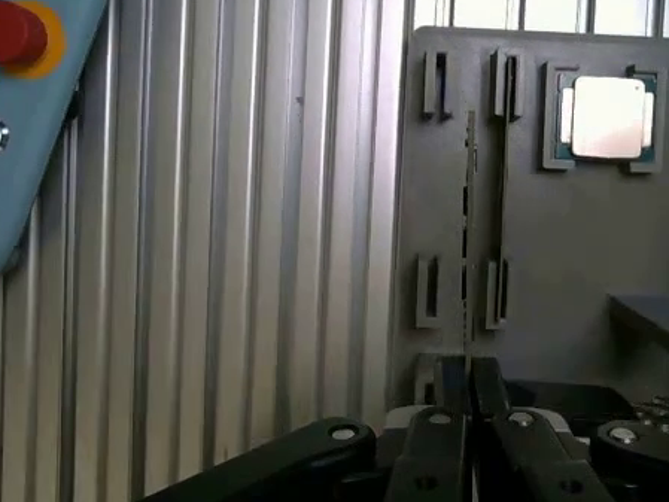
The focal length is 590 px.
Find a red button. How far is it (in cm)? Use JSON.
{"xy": [6, 33], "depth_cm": 25.8}
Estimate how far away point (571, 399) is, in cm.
27.6
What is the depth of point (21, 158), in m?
0.28
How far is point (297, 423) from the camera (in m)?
0.33
